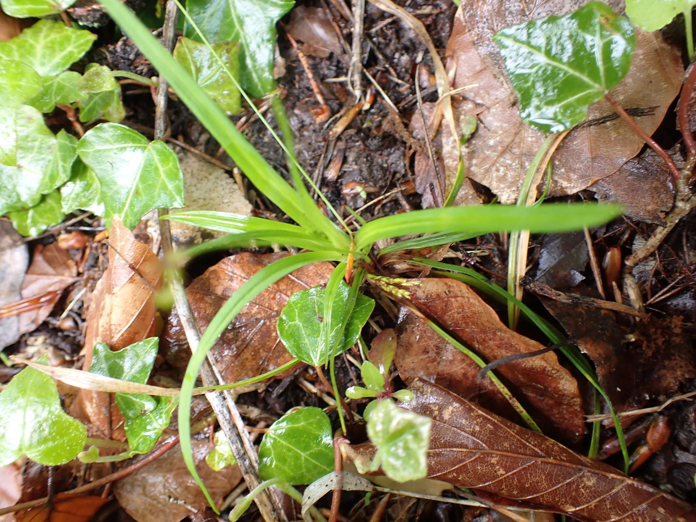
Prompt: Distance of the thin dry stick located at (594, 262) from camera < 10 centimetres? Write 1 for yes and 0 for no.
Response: 0

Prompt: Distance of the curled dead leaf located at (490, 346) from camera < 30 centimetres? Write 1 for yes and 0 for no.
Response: 1

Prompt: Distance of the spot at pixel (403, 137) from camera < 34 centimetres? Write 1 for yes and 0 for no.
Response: 1

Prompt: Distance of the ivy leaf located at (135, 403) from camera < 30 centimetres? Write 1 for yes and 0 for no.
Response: 1

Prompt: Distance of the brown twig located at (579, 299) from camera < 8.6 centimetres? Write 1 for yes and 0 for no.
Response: 0

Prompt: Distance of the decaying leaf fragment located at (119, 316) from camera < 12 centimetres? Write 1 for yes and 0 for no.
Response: 0

